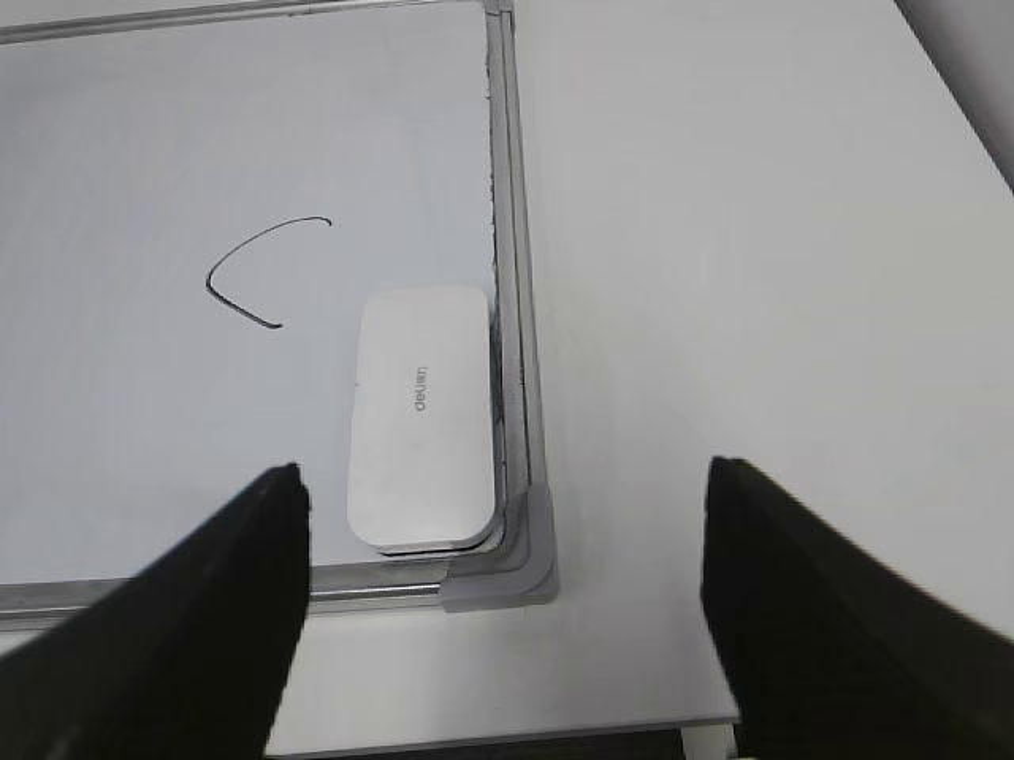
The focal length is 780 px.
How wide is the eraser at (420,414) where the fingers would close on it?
2.4 inches or so.
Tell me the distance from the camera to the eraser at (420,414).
13.1 inches, roughly.
